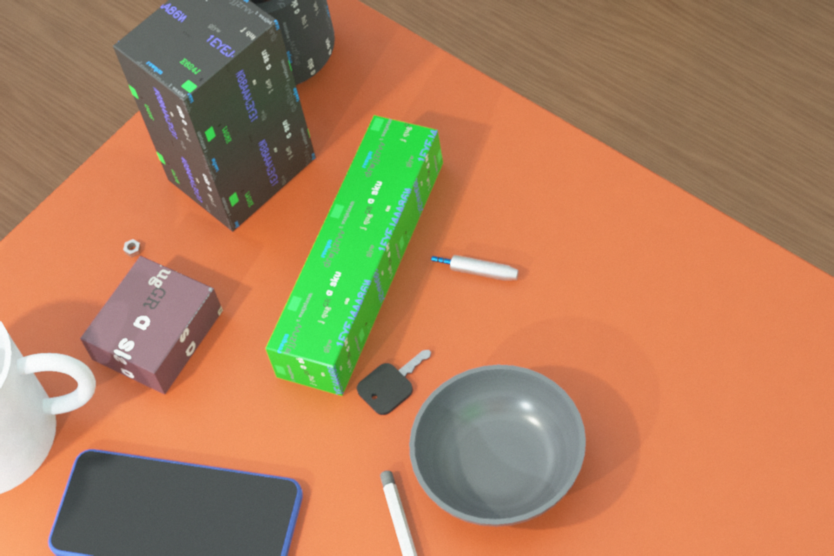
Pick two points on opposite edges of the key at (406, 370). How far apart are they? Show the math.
Real size ≈ 5.0 cm
Edges: (367, 403), (429, 351)
Size in the image = sqrt((429 - 367)^2 + (403 - 351)^2) = 81 px
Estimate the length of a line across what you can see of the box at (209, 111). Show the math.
Real size ≈ 10.1 cm
Edges: (151, 136), (293, 77)
Size in the image = sqrt((293 - 151)^2 + (136 - 77)^2) = 154 px
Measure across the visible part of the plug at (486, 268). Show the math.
Real size ≈ 5.6 cm
Edges: (431, 258), (518, 275)
Size in the image = sqrt((518 - 431)^2 + (275 - 258)^2) = 89 px
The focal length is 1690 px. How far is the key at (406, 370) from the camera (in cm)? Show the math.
Depth = focal length * real size / size in the image = 1690 * 5.0 / 81 = 104.3 cm
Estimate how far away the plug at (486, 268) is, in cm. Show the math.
Depth = focal length * real size / size in the image = 1690 * 5.6 / 89 = 106.3 cm
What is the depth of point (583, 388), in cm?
100.9
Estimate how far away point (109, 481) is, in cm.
100.3
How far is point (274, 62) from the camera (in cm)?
102.3
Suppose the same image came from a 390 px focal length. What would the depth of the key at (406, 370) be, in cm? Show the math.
Depth = focal length * real size / size in the image = 390 * 5.0 / 81 = 24.1 cm
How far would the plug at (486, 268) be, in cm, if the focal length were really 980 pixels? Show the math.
Depth = focal length * real size / size in the image = 980 * 5.6 / 89 = 61.7 cm
